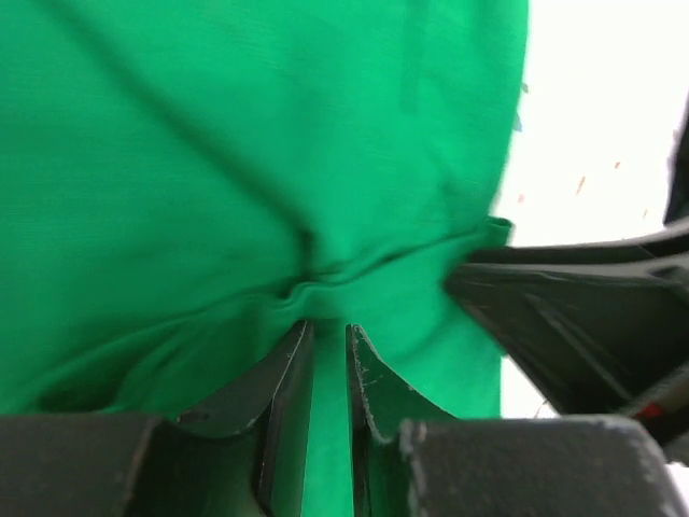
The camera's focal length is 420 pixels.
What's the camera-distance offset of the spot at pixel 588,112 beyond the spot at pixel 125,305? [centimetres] about 15 cm
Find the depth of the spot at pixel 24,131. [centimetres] about 9 cm
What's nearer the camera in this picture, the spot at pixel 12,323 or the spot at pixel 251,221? the spot at pixel 12,323
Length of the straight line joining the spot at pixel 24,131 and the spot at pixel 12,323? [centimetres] about 4 cm
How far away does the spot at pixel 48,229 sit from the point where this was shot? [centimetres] about 10 cm
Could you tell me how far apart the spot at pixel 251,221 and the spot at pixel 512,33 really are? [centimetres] about 13 cm
